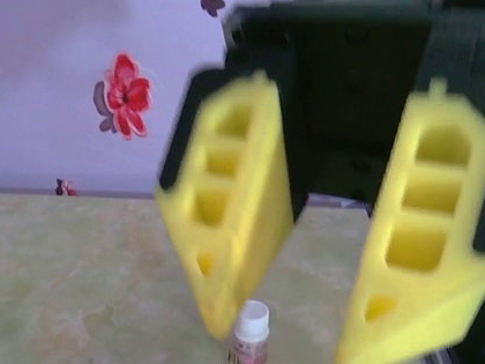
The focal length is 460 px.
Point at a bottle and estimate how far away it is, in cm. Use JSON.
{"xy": [252, 326], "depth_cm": 34.3}
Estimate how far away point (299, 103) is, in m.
0.134
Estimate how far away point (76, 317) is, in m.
0.425
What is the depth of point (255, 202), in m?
0.111
